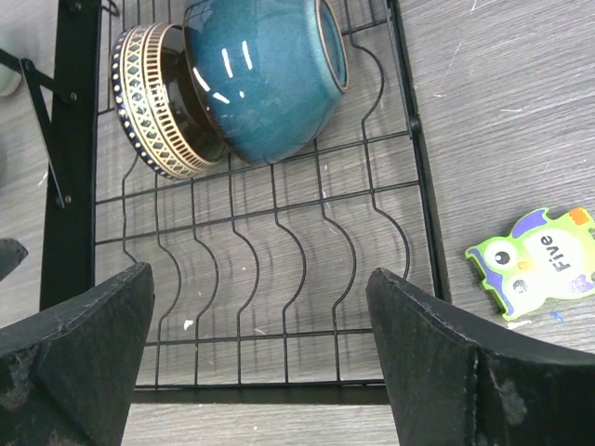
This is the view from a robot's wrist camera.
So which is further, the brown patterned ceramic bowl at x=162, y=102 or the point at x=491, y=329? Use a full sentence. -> Of the brown patterned ceramic bowl at x=162, y=102 and the point at x=491, y=329, the one with the larger depth is the brown patterned ceramic bowl at x=162, y=102.
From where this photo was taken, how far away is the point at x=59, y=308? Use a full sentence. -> In this image, the depth of the point at x=59, y=308 is roughly 9.7 centimeters.
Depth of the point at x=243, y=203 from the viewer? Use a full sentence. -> The camera sees the point at x=243, y=203 at a depth of 32.9 centimeters.
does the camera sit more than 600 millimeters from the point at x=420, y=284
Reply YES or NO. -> NO
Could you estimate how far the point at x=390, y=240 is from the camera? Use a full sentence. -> In camera coordinates, the point at x=390, y=240 has a depth of 28.7 centimeters.
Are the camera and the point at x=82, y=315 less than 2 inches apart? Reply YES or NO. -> NO
